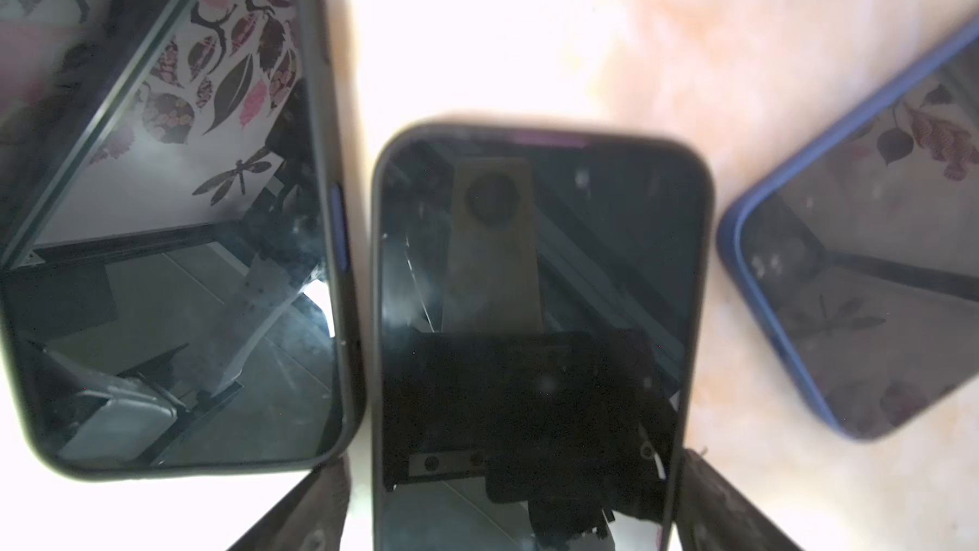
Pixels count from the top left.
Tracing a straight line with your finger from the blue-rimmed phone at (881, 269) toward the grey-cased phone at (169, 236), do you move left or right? Left.
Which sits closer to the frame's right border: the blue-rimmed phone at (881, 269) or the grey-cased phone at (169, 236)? The blue-rimmed phone.
